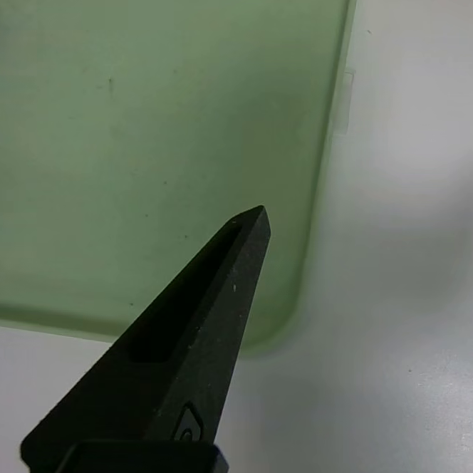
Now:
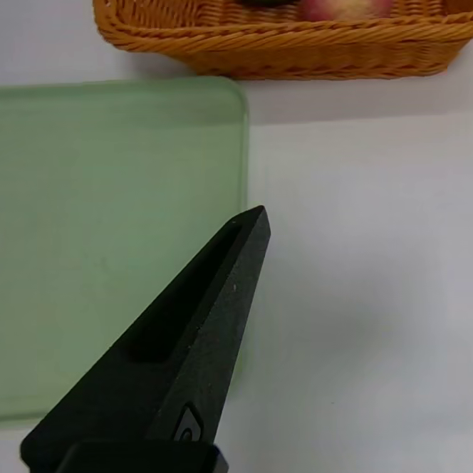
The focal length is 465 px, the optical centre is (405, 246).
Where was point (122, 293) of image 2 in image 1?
[136, 149]
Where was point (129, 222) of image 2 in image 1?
[158, 35]
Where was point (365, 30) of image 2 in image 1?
out of view
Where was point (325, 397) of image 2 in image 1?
[418, 380]
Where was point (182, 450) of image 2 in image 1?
on the gripper
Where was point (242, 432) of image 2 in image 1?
[289, 402]
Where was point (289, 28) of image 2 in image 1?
out of view
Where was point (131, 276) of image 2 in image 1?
[152, 124]
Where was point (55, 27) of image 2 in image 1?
out of view
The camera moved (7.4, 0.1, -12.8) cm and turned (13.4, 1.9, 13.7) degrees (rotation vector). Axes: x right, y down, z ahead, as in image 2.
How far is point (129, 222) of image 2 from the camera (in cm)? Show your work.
Match in image 1: (158, 35)
Lens distortion: small
Without the rotation = (158, 35) rotated by (-13.4, -1.9, -13.7) degrees = (125, 214)
Disparity in y = 214 - 222 = -8 px, too small to triangulate
Estimated depth ≈ 36.2 cm
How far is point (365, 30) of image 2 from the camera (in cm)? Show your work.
Match in image 1: out of view, so can't triangulate
Estimated depth ≈ 32.5 cm
